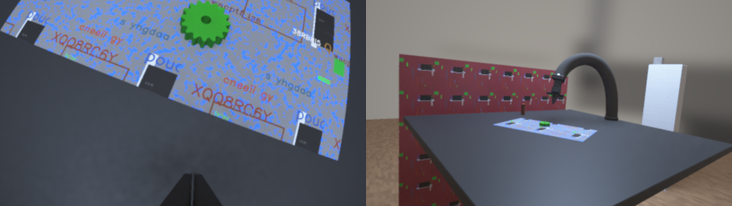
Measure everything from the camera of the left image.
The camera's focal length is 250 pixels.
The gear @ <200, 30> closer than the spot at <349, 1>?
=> Yes
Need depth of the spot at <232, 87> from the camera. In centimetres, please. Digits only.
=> 25.3
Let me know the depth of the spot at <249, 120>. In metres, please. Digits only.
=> 0.245
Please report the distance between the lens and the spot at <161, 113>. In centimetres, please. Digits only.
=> 24.1
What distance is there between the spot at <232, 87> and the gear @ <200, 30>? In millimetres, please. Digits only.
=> 68
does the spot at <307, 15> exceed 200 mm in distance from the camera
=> Yes
